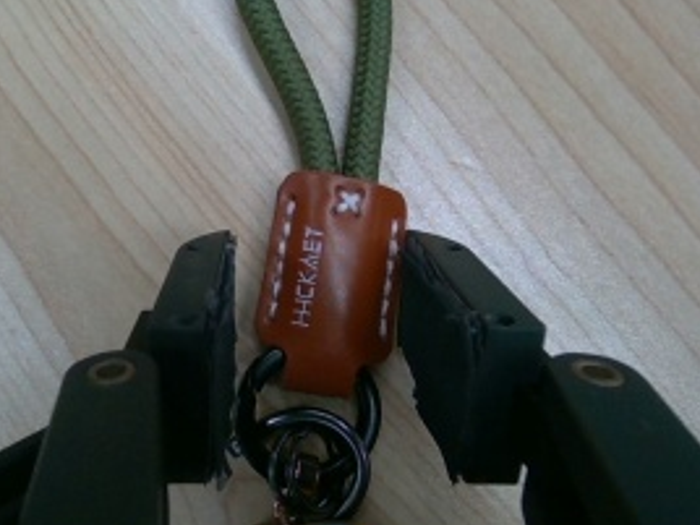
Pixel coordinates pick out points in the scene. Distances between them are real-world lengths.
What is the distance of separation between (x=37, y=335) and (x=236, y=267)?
0.043 m

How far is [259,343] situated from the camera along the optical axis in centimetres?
11.0

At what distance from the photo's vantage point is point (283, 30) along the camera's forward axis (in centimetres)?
11.2

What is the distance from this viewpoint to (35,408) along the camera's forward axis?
0.351 feet

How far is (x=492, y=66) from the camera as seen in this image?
0.121m

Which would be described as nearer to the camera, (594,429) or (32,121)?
(594,429)

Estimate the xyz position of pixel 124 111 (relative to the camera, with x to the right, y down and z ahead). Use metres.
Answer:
(-0.047, -0.032, 0.113)

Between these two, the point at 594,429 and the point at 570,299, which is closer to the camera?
the point at 594,429

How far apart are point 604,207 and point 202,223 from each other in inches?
3.18

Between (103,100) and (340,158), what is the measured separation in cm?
5.1

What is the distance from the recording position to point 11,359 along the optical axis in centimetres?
10.7

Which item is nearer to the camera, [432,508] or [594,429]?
[594,429]

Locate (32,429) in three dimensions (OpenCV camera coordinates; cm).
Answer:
(-6.3, 3.4, 10.7)

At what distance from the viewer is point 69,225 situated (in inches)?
4.34

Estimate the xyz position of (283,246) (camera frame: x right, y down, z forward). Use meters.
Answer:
(-0.012, -0.003, 0.103)

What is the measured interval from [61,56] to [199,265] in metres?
0.067

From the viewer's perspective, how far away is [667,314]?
121 mm

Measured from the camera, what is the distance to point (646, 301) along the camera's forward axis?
0.395 feet

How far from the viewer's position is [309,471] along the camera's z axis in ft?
0.344

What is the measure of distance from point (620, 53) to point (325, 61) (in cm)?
6.1

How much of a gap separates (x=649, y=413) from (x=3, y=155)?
119 millimetres
